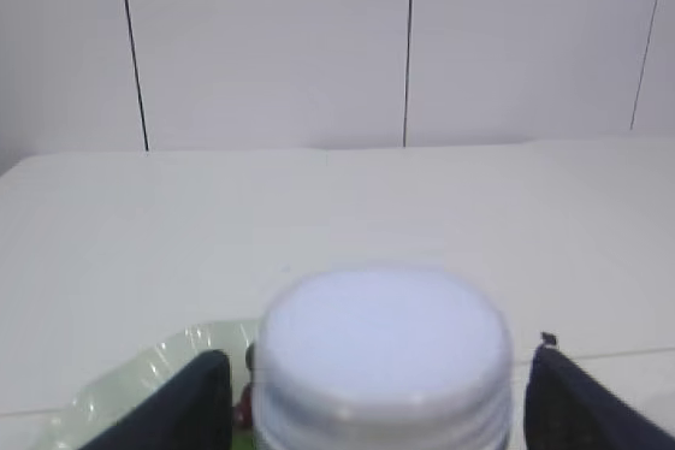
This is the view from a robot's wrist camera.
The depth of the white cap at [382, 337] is 0.085 meters.
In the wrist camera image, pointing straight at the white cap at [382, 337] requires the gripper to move up.
